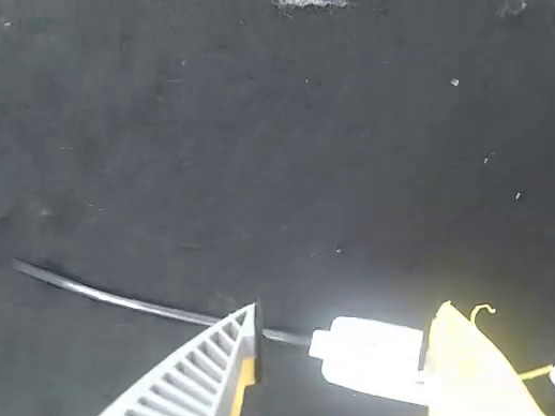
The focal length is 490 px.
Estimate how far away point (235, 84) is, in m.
0.23
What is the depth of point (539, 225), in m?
0.24
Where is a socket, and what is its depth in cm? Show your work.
Pixel: (369, 353)
Edges: (366, 393), (380, 322)
Size in pixels = √((380 - 366)² + (393 - 322)²) = 72 px
Real size ≈ 3.0 cm
Depth = focal length · real size / size in pixels = 490 · 3.0 / 72 = 20.4 cm
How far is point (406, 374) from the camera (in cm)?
20.0
